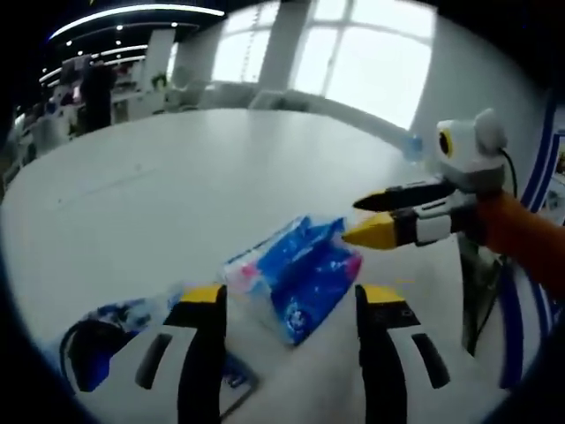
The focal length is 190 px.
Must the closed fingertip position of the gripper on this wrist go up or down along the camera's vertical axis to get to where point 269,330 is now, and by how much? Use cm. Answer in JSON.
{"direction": "down", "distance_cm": 5.4}

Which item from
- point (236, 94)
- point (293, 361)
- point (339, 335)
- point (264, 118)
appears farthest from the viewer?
point (236, 94)

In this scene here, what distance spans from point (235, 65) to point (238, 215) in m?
3.856

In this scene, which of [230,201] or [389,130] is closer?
[230,201]

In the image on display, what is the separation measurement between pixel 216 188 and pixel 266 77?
2.977 m

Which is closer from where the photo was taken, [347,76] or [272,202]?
[272,202]

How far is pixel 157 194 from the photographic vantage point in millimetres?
234

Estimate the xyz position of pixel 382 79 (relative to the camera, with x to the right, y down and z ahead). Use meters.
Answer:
(1.036, -1.437, 1.541)

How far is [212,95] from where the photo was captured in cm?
201.0

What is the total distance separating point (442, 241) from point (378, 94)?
6.594 ft

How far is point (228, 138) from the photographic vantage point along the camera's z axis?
1.619 feet

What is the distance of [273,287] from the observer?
121mm

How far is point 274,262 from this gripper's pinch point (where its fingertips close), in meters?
0.071

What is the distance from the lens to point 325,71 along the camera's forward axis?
6.320ft

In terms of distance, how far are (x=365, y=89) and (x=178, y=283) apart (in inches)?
92.35

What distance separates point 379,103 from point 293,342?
225.2 cm

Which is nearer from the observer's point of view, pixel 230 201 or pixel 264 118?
pixel 230 201

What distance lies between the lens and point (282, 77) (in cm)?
226.0

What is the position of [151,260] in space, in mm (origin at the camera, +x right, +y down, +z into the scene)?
(-146, 55, 152)

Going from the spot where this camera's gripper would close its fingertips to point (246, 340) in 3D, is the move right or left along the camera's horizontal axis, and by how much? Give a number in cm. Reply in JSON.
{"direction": "left", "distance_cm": 3.3}

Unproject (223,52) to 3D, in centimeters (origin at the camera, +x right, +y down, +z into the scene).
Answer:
(-142.3, -333.0, 280.7)

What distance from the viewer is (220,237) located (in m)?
0.206

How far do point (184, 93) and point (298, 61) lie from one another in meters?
1.736

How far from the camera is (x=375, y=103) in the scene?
5.656 feet

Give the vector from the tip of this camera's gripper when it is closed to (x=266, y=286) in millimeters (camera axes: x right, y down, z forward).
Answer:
(-14, 4, -4)

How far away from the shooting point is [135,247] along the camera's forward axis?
6.09 inches

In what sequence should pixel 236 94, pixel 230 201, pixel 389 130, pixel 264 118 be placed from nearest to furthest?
pixel 230 201, pixel 264 118, pixel 389 130, pixel 236 94
